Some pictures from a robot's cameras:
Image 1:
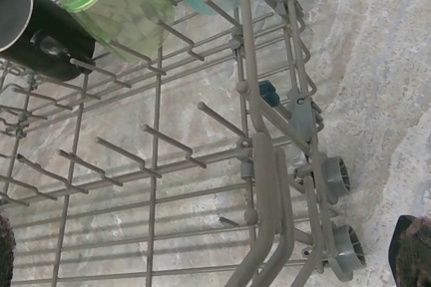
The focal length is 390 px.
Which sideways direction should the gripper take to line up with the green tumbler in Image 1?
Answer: left
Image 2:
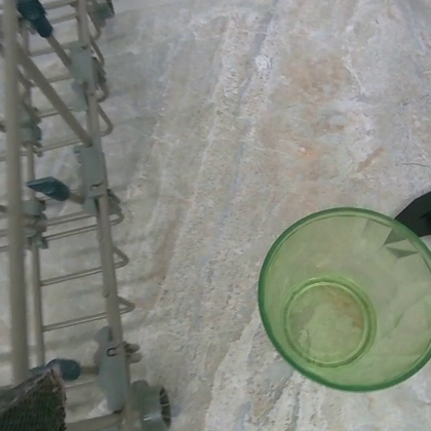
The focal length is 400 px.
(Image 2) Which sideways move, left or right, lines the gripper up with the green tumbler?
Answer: right
